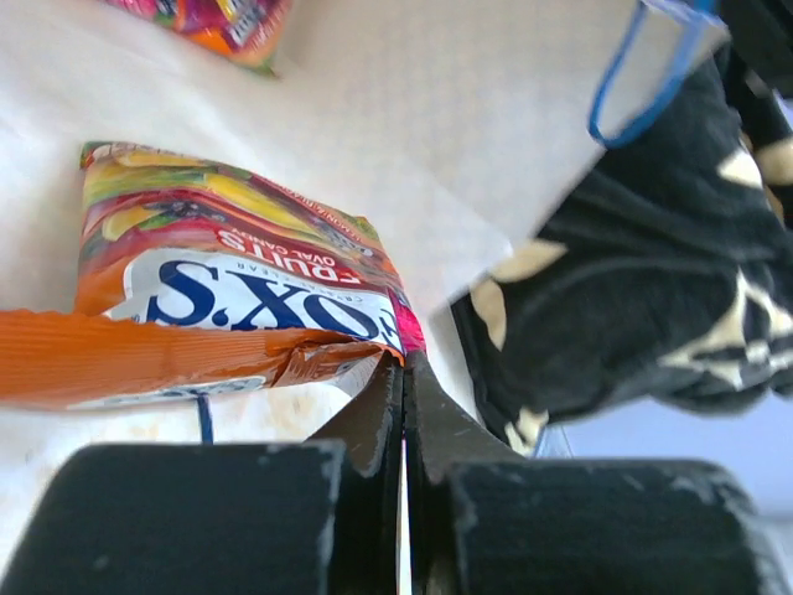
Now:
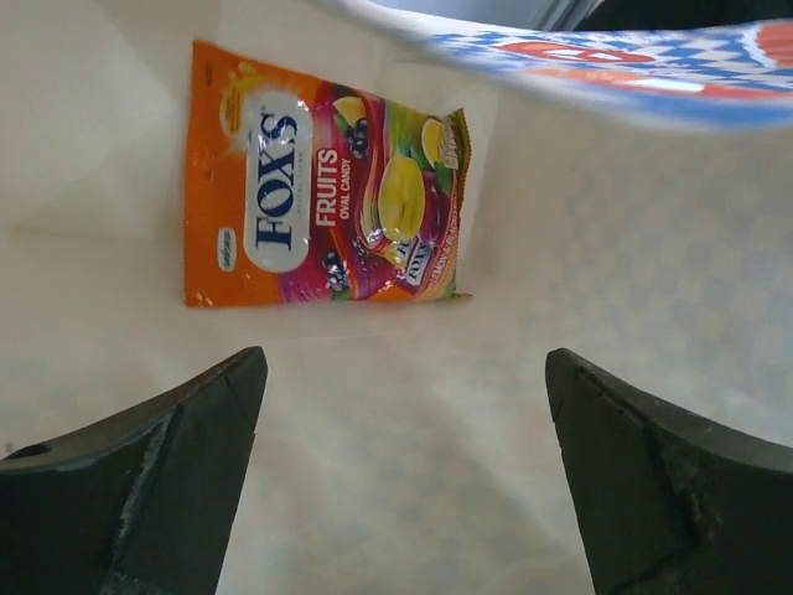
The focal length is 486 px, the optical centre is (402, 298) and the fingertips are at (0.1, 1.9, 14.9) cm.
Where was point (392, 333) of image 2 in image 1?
[203, 80]
